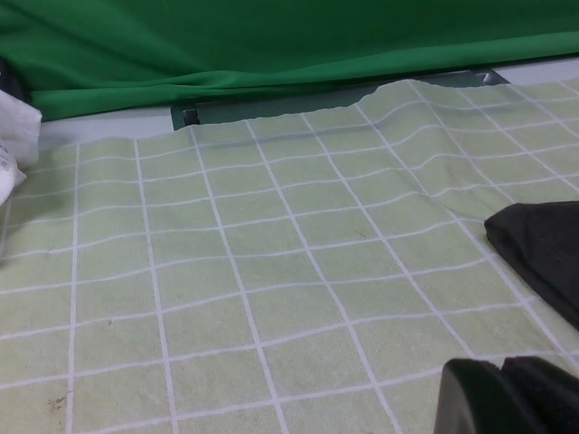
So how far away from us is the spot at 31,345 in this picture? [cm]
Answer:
The depth is 35.7 centimetres.
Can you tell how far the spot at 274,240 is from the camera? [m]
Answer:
It's 0.438 metres away.
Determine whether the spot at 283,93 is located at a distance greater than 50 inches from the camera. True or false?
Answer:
False.
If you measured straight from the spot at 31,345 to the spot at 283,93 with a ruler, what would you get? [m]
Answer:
I'd say 0.354 metres.
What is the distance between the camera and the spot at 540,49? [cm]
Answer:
About 68.4 centimetres from the camera.
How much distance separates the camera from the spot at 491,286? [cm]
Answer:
39.7 centimetres from the camera.
